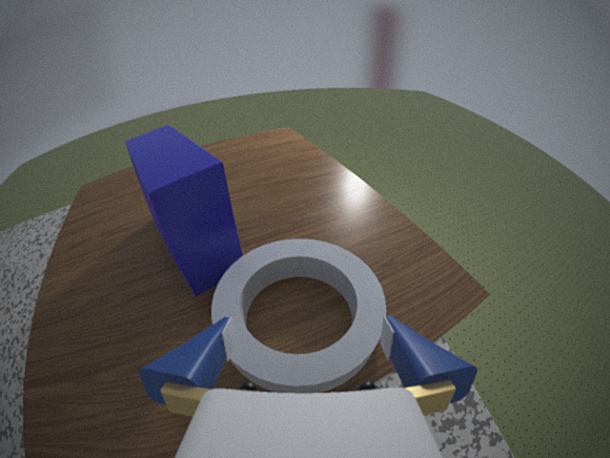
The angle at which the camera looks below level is 41 deg.
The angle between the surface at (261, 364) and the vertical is 90 deg.
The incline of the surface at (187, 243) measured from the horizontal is 90 deg.
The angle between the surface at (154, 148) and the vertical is 90 deg.
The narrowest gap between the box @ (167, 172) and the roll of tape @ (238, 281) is 0.3 in.
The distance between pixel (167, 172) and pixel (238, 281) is 3.4 in.
